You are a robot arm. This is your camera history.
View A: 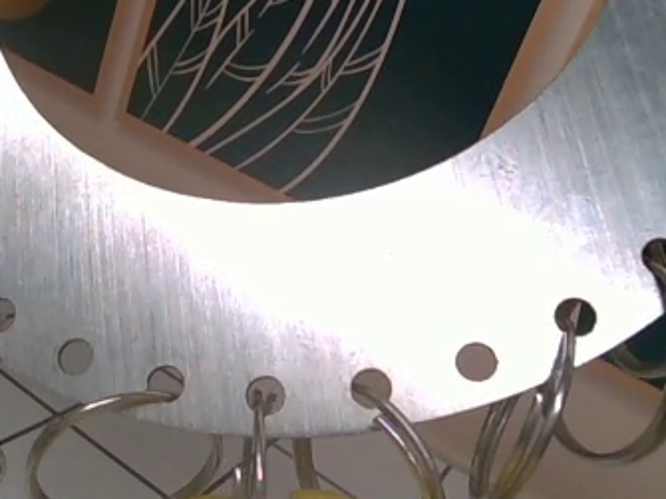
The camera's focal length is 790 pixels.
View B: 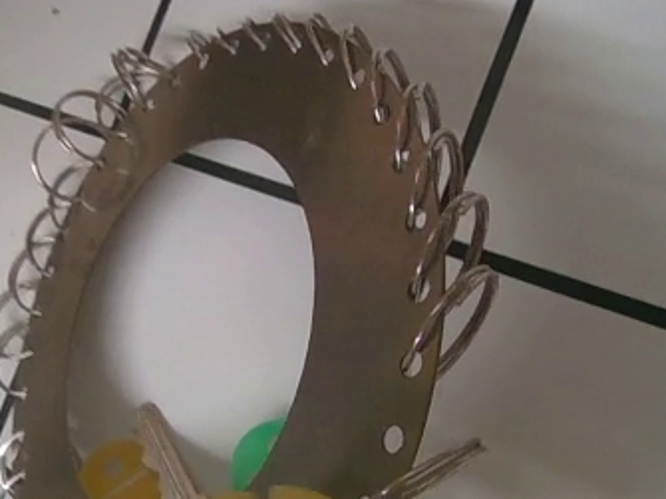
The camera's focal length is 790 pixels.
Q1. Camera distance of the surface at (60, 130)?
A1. Approx. 0.228 m

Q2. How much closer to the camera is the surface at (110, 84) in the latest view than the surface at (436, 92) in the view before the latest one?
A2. 0.362 m

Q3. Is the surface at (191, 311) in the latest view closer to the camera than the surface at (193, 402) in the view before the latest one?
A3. No

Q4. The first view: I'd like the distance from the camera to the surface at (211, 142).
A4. Approx. 0.669 m

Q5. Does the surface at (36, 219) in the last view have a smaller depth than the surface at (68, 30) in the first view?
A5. Yes

